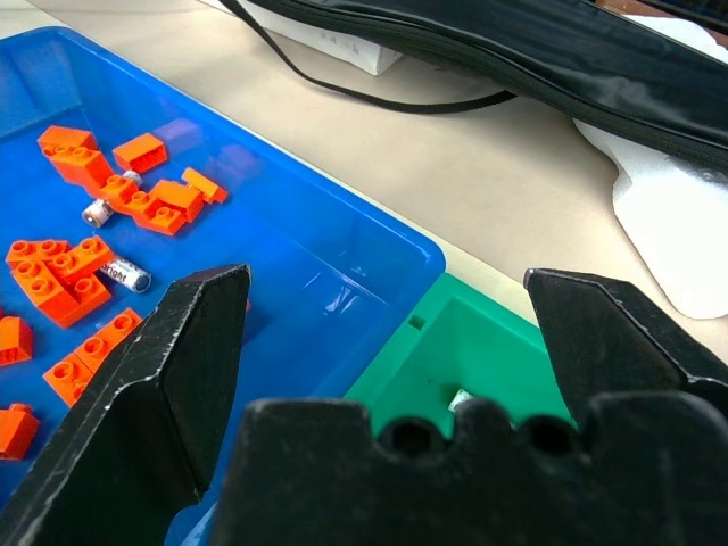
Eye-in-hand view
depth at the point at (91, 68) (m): 0.286
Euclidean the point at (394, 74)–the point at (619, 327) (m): 0.397
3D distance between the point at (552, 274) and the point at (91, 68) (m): 0.316
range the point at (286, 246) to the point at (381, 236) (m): 0.076
